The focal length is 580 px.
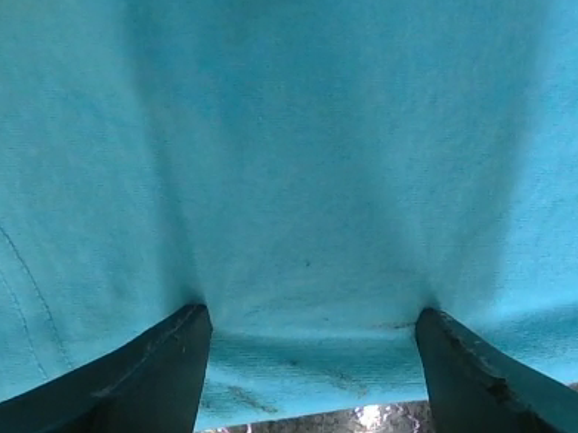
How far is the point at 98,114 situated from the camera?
0.412ft

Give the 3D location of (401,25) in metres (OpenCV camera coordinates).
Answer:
(0.022, -0.037, 0.112)

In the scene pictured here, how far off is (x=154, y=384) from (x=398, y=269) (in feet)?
0.212

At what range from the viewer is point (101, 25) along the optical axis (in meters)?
0.116

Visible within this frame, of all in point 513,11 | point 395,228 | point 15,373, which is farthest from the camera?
point 15,373

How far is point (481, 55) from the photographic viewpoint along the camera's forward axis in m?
0.114

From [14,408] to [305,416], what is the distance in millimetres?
103

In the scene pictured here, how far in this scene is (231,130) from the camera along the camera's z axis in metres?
0.126

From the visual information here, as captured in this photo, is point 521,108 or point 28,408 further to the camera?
point 521,108

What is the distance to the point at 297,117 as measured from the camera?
123mm

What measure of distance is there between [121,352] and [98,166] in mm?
44

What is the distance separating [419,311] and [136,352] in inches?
2.85

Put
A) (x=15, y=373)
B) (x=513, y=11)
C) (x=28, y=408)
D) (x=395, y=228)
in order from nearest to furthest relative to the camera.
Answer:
(x=28, y=408)
(x=513, y=11)
(x=395, y=228)
(x=15, y=373)

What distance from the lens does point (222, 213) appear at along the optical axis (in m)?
0.136

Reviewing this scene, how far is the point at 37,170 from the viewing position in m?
0.134

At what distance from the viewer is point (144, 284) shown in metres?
0.148

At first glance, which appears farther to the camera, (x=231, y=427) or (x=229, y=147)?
(x=231, y=427)

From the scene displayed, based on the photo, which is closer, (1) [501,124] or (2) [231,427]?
(1) [501,124]

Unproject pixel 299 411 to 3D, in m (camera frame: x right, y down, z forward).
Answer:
(0.003, 0.057, 0.166)

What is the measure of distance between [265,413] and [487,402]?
88 mm

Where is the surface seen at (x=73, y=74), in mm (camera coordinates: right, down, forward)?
(-44, -29, 121)

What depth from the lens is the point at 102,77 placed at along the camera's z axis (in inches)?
4.77

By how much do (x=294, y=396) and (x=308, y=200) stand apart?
0.206 ft
